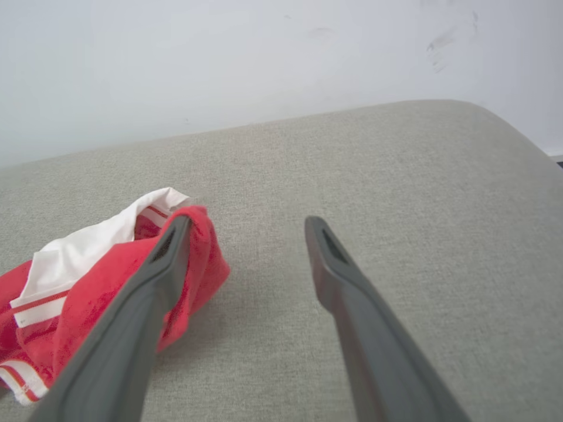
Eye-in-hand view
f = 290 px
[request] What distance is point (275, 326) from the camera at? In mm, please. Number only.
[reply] 209
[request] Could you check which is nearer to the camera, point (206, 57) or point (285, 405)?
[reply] point (285, 405)
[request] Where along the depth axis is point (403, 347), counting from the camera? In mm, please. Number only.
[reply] 65
